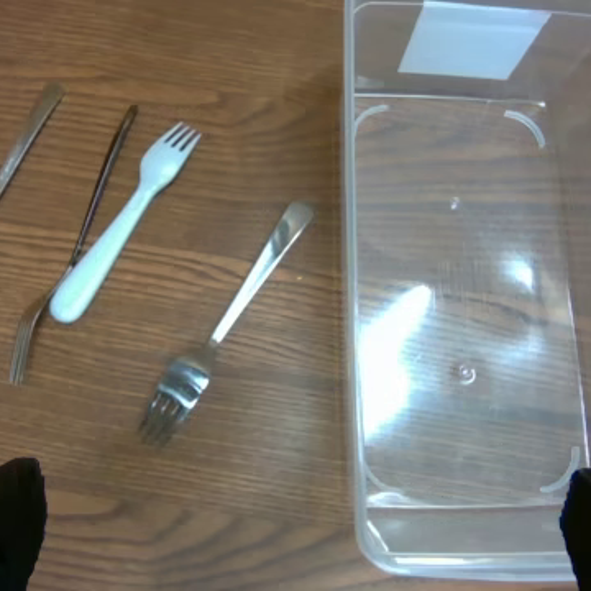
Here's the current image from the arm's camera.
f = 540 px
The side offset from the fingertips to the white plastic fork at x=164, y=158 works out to 10 cm left.
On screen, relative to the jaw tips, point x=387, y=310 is higher.
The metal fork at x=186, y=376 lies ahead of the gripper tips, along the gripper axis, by 21 cm.
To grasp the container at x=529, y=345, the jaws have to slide right.
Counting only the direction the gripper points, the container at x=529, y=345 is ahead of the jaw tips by 24 cm.
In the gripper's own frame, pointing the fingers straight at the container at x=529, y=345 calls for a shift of 15 cm right and 12 cm down.
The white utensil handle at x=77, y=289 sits 29 cm from the gripper's fingertips.
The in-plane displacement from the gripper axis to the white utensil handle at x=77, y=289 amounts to 15 cm left and 7 cm down.
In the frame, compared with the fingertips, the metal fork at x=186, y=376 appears higher.
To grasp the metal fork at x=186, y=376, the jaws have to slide left.
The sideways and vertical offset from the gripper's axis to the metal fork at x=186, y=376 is 8 cm left and 12 cm down.
